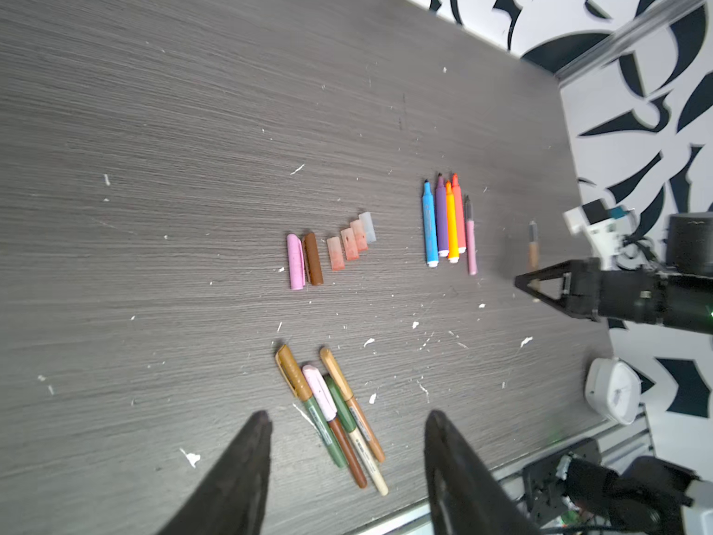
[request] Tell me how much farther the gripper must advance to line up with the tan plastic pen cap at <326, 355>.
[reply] Close to 19.5 cm.
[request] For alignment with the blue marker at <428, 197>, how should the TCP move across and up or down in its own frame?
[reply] The in-plane displacement from the gripper axis to the blue marker at <428, 197> amounts to 12.7 cm to the right and 4.9 cm down.
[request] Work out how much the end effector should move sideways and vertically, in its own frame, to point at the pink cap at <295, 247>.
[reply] The in-plane displacement from the gripper axis to the pink cap at <295, 247> amounts to 5.2 cm to the left and 6.2 cm down.
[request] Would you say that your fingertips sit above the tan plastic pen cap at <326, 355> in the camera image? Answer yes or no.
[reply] No.
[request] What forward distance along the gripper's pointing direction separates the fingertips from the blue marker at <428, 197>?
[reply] About 38.0 cm, forward only.
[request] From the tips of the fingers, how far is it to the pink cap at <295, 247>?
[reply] That's about 26.4 cm.
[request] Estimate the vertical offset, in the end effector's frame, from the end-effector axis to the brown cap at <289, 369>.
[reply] The up/down offset of the brown cap at <289, 369> from the tool axis, in the gripper's frame, is 15.5 cm down.
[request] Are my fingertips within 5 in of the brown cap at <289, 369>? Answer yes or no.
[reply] no
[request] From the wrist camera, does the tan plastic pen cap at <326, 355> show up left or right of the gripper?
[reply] I'd say left.
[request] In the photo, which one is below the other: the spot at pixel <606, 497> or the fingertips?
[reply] The spot at pixel <606, 497> appears below the fingertips in the photo.
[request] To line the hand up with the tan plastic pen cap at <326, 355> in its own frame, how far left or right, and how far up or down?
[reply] You'd move 1.7 cm to the left and 15.7 cm down.
